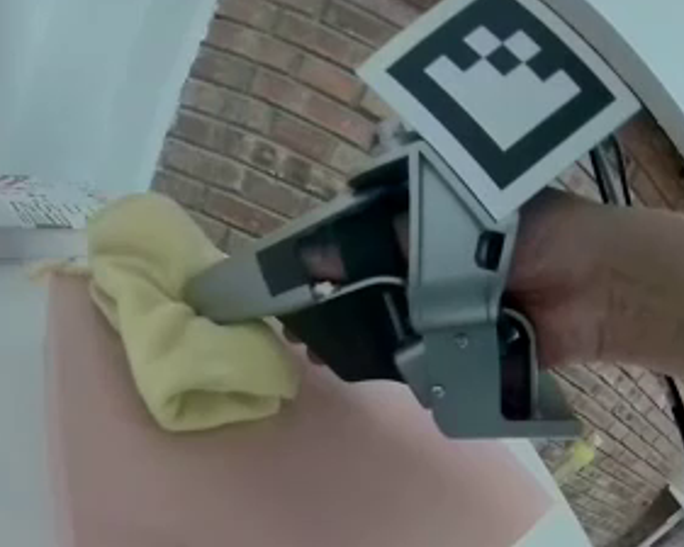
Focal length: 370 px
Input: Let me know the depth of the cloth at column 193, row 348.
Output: 14.9 centimetres
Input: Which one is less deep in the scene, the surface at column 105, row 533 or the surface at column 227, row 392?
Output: the surface at column 105, row 533
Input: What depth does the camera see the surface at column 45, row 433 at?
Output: 13.8 centimetres
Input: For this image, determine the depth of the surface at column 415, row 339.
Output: 15.2 centimetres
